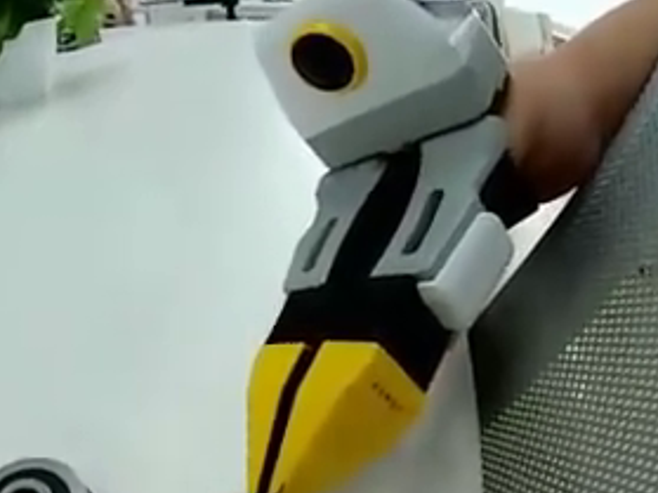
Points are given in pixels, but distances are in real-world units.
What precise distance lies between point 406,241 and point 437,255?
0.01m

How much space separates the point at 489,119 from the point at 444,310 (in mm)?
69

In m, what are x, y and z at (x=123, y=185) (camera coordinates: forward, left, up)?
(0.364, 0.157, 0.051)

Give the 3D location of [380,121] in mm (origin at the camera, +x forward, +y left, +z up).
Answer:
(170, -18, 44)

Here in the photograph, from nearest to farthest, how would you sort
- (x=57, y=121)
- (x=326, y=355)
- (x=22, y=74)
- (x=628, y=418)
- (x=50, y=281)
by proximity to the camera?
(x=326, y=355), (x=628, y=418), (x=50, y=281), (x=57, y=121), (x=22, y=74)

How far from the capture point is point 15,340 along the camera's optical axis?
0.21 meters

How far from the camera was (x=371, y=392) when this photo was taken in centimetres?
12.0

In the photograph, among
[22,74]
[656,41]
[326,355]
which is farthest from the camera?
[22,74]

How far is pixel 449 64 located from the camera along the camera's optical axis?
0.15 m

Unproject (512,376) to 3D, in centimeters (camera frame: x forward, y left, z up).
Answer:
(22.2, -8.9, -5.9)

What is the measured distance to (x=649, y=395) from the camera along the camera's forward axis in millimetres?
150

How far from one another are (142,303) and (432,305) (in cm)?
16.2

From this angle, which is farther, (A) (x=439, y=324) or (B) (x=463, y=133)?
(B) (x=463, y=133)

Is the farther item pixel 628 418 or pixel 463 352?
pixel 463 352

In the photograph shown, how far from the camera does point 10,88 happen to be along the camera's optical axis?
633mm

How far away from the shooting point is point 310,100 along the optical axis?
17.3 cm

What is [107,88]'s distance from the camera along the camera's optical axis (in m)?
0.69

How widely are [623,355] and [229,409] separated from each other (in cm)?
16.0

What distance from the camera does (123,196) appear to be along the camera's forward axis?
34.6cm

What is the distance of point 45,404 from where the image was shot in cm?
17.5

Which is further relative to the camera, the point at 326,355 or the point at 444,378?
the point at 444,378

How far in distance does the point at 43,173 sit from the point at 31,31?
39.7cm
